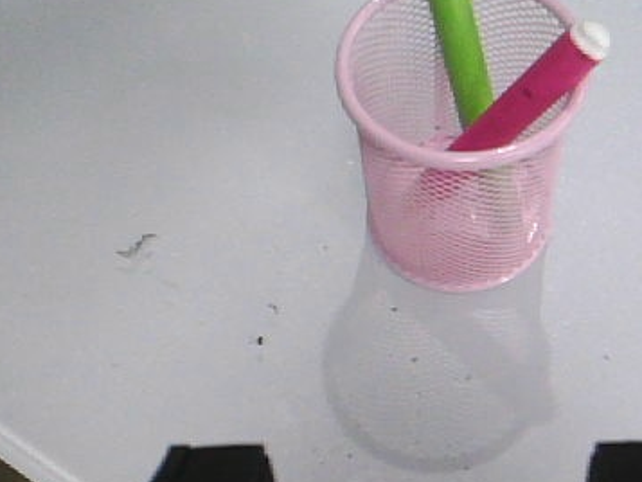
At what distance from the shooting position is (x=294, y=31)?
0.464m

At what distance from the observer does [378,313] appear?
37.3cm

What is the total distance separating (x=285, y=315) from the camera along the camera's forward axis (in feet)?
1.242

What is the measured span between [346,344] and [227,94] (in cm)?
15.0

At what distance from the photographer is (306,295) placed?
1.254 feet

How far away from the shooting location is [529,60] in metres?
0.343

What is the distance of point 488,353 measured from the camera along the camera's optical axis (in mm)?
358

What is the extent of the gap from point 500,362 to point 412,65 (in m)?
0.126

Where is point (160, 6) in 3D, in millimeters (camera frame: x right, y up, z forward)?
(-83, 123, 482)

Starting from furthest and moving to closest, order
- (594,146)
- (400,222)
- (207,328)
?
(594,146)
(207,328)
(400,222)

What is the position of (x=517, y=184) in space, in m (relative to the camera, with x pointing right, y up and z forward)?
(0.069, 0.020, 0.308)

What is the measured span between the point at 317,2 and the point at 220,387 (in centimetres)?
21.7

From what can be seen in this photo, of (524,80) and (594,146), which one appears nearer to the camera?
(524,80)

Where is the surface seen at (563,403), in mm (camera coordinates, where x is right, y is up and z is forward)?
(96, -65, 343)

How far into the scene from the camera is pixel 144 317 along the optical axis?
38.6 centimetres

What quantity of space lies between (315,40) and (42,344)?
0.652ft

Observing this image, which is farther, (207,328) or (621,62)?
(621,62)

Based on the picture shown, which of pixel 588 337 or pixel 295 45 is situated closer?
pixel 588 337

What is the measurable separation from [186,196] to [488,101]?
0.151 meters

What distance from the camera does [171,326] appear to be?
1.254 ft

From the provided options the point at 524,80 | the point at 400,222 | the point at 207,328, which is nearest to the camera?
the point at 524,80

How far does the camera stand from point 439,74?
36.7 centimetres

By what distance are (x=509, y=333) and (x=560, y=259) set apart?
1.66 inches
